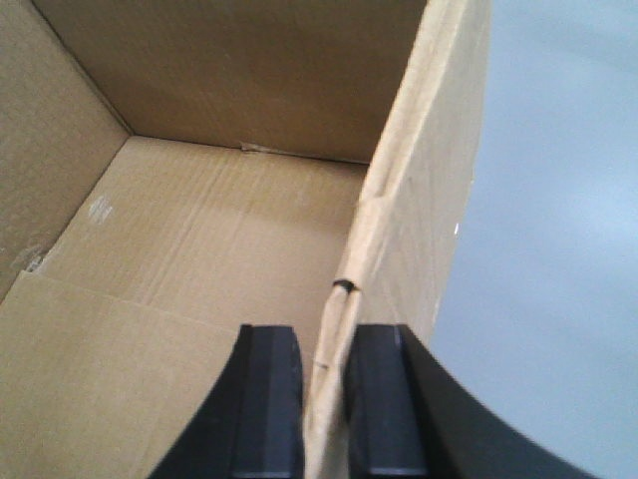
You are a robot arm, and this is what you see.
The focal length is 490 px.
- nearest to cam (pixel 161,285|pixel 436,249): Pixel 436,249.
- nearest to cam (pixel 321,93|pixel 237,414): Pixel 237,414.
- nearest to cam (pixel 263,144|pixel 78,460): Pixel 78,460.
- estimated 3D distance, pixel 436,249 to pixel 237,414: 0.131 metres.
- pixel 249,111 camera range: 0.353 metres.
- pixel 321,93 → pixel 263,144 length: 0.088 metres.
